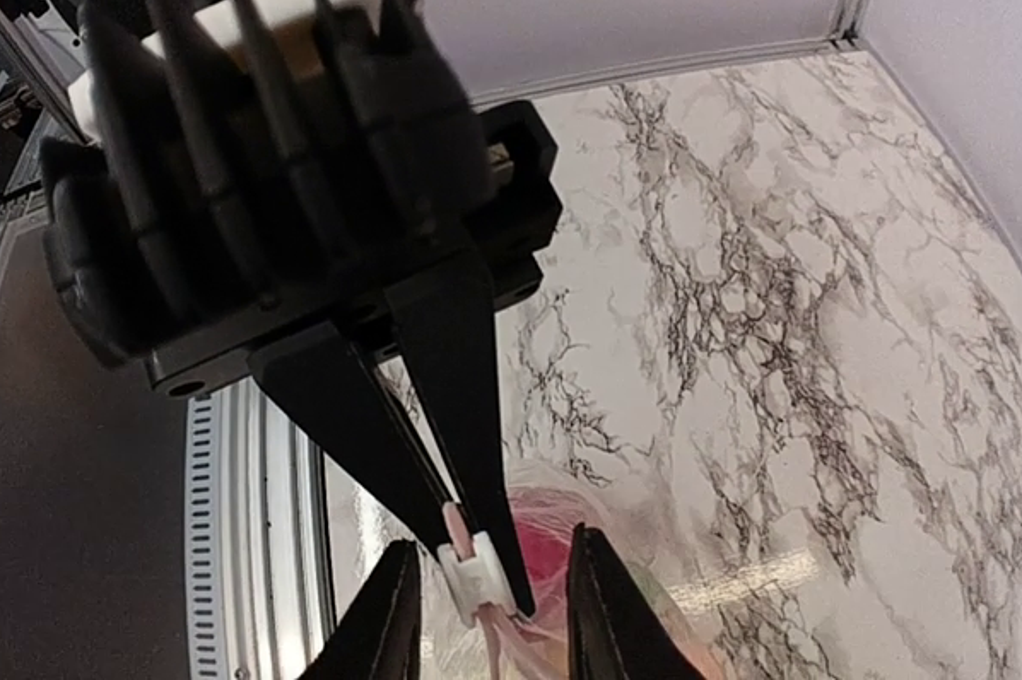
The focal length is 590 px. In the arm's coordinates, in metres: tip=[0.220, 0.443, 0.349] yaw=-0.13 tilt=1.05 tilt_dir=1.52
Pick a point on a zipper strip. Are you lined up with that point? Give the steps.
Zipper strip: at (457, 523)
Spot straight below the gripper: (499, 572)
Error right in the image ≈ -0.007 m
Error up in the image ≈ 0.010 m
Image right, in the arm's axes = (cos(yaw), sin(yaw)) = (cos(-0.13), sin(-0.13)) = (0.992, -0.130)
Image up, in the arm's axes = (-sin(yaw), cos(yaw)) = (0.130, 0.992)
Move = error right × image right + error up × image up = -0.007 × (0.992, -0.130) + 0.010 × (0.130, 0.992) = (-0.006, 0.011) m
New position = tip + move = (0.220, 0.443) + (-0.006, 0.011) = (0.214, 0.454) m
Length of the move = √((-0.006)² + 0.011²) = 0.013 m
Lined up (within 0.02 m)? 0.013 < 0.02, so yes
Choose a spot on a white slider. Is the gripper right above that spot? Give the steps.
White slider: at (481, 583)
Spot straight below the gripper: (499, 572)
Error right in the image ≈ -0.004 m
Error up in the image ≈ -0.002 m
Image right, in the arm's axes = (cos(yaw), sin(yaw)) = (cos(-0.13), sin(-0.13)) = (0.992, -0.130)
Image up, in the arm's axes = (-sin(yaw), cos(yaw)) = (0.130, 0.992)
Move = error right × image right + error up × image up = -0.004 × (0.992, -0.130) + (-0.002) × (0.130, 0.992) = (-0.004, -0.001) m
New position = tip + move = (0.220, 0.443) + (-0.004, -0.001) = (0.216, 0.442) m
Length of the move = √((-0.004)² + (-0.001)²) = 0.004 m
Lined up (within 0.02 m)? 0.004 < 0.02, so yes
